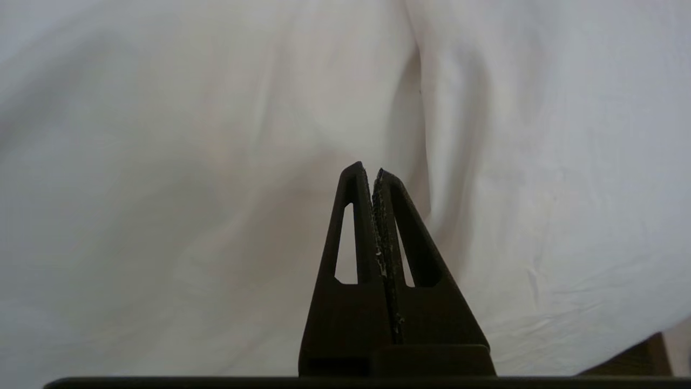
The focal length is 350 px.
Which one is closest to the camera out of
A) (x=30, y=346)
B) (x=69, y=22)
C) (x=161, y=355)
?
(x=69, y=22)

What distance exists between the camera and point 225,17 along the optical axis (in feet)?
0.459

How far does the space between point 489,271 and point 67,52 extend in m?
0.194

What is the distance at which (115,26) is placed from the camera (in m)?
0.121

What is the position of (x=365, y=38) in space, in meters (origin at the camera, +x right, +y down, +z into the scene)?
(0.008, -0.075, 0.167)

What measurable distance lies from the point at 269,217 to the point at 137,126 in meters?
0.061

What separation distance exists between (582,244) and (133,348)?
0.774 ft

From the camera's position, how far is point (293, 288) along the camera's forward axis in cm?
17.0

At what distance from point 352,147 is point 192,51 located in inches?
3.01

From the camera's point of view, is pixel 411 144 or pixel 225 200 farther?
pixel 411 144

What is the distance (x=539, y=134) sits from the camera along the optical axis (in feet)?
0.576

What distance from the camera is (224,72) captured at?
140 mm

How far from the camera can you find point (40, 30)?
11.2 cm

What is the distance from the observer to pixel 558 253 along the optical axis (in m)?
0.189

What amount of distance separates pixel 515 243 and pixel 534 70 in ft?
0.286

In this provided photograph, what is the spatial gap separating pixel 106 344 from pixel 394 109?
16.7cm

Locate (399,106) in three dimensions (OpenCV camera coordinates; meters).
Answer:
(0.024, -0.043, 0.168)

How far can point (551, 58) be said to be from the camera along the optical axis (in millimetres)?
175

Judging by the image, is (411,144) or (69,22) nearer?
(69,22)

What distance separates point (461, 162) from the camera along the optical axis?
0.560ft

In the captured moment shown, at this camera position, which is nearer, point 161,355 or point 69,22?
point 69,22

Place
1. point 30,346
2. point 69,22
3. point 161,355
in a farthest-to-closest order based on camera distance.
point 161,355, point 30,346, point 69,22

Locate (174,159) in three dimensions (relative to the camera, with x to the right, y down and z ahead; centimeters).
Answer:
(-6.7, -1.4, 13.5)
